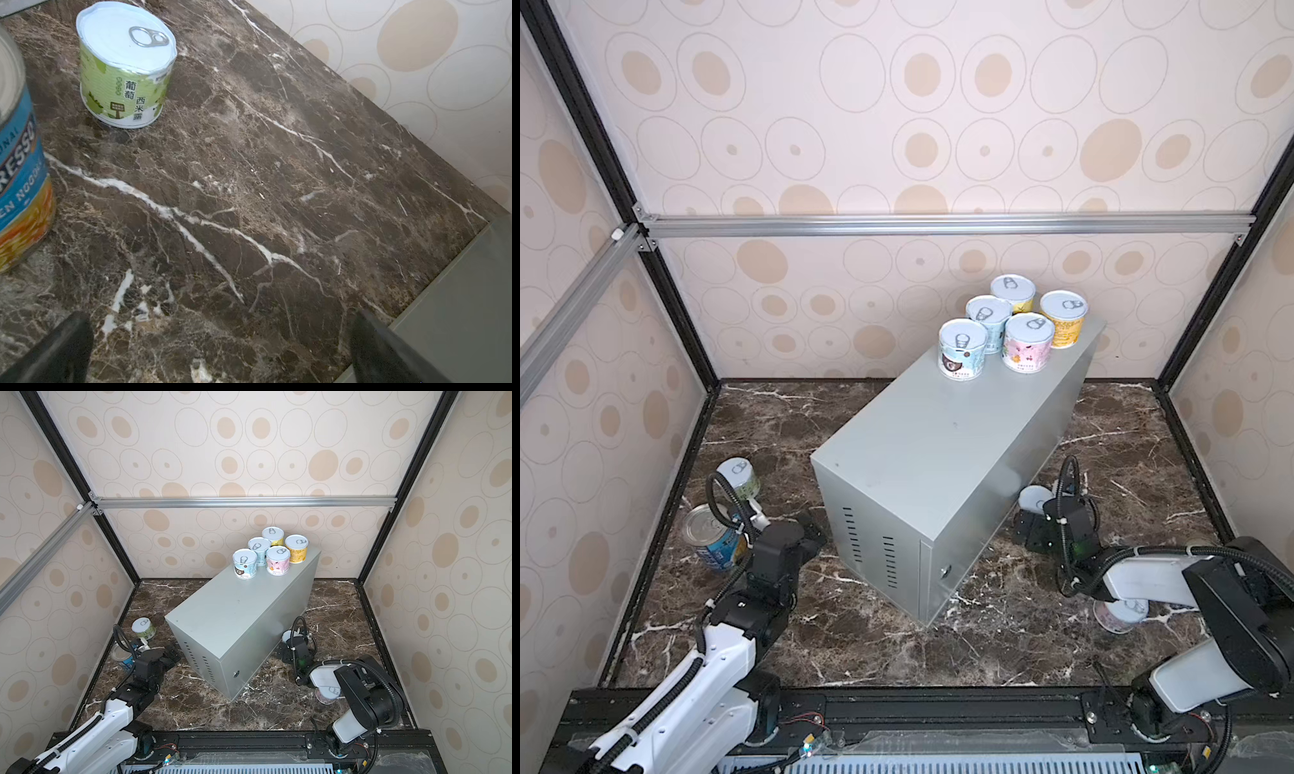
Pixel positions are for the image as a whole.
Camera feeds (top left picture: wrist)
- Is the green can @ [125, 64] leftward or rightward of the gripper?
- Left
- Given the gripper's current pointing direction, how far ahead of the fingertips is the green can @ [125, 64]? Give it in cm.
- 14.4 cm
